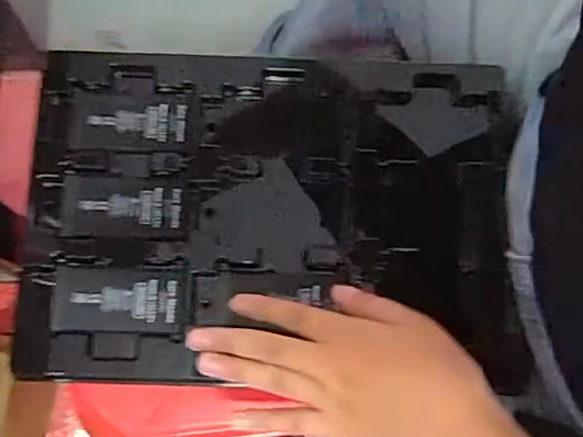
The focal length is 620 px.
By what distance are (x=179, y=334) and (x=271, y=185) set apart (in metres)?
0.118

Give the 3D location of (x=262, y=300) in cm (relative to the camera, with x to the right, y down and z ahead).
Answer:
(-1.9, 5.3, 39.6)

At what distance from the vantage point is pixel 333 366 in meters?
0.365

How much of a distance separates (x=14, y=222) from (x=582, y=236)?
0.356m

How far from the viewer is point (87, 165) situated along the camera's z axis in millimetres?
414

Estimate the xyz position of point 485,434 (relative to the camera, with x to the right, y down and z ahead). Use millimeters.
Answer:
(99, 111, 328)

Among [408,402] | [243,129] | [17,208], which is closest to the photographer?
[408,402]

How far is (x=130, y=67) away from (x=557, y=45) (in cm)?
30.1

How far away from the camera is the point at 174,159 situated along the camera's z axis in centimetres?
42.2

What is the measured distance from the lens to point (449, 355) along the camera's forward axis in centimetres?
35.6

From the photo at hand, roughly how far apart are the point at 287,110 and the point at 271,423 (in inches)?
8.31

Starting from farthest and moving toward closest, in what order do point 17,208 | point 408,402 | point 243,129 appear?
point 243,129
point 17,208
point 408,402

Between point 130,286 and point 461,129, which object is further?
point 461,129

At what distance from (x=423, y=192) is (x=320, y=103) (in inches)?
3.75

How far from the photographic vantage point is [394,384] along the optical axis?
1.153ft

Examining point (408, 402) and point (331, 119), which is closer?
point (408, 402)

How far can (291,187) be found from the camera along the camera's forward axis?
16.78 inches

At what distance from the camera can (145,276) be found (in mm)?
401

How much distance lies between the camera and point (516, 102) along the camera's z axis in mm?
456

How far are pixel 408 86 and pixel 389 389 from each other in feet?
0.717

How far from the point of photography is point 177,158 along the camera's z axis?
1.386 feet

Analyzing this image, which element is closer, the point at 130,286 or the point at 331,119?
the point at 130,286

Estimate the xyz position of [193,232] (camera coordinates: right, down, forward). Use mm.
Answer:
(-66, 9, 413)
